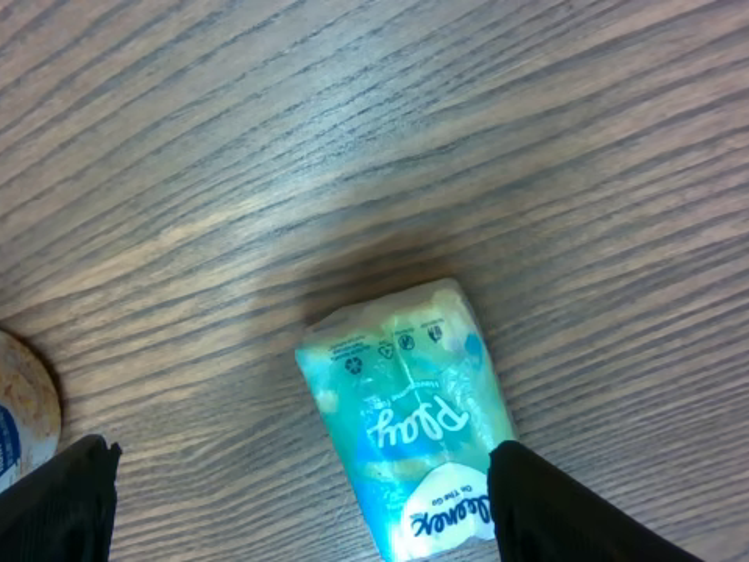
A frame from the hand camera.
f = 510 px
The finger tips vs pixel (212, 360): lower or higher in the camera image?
lower
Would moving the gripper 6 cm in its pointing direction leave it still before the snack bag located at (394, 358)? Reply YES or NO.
NO
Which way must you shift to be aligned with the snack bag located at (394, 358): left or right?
right
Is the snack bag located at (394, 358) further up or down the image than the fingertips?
up
